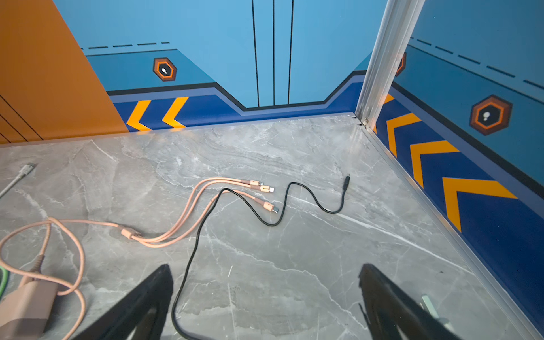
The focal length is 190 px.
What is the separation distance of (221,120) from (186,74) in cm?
12.0

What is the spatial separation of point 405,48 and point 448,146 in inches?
7.63

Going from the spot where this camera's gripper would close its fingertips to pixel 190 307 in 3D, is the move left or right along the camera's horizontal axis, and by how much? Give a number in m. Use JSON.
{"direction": "left", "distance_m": 0.081}

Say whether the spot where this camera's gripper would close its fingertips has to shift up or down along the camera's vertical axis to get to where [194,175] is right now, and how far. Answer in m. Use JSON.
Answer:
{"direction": "up", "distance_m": 0.036}

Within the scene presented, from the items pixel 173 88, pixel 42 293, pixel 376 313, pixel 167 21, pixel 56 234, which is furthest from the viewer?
pixel 173 88

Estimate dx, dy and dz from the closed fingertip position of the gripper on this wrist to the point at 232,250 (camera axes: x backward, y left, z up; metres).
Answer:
(-0.149, 0.044, -0.050)

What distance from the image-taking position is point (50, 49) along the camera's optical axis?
348mm

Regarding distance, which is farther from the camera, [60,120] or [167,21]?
[60,120]

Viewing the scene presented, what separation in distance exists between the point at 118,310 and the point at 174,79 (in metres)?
0.425

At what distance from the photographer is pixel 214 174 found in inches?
13.24

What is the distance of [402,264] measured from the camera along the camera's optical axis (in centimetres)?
22.6

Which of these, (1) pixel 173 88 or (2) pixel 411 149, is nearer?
(2) pixel 411 149

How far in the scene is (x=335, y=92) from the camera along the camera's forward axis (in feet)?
1.517

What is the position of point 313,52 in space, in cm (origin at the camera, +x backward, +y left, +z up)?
(-40.0, -10.0, 22.1)

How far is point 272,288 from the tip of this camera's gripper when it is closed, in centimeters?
14.2

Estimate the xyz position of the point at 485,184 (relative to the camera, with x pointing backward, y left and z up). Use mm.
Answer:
(-261, -301, -24)

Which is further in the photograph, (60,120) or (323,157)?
(60,120)

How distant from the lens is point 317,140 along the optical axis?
39.2 centimetres

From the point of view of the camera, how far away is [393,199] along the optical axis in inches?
11.37

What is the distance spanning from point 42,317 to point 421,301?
0.375 m

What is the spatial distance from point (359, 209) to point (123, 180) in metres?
0.391

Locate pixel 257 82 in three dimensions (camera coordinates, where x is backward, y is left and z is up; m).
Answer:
(-0.427, 0.020, 0.174)

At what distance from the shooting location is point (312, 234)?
0.256 meters

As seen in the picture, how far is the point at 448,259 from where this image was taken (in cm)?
22.9

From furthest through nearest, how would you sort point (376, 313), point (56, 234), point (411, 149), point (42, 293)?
1. point (411, 149)
2. point (56, 234)
3. point (42, 293)
4. point (376, 313)

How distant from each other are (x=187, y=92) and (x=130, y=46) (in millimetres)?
119

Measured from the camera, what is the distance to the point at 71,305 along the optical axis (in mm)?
207
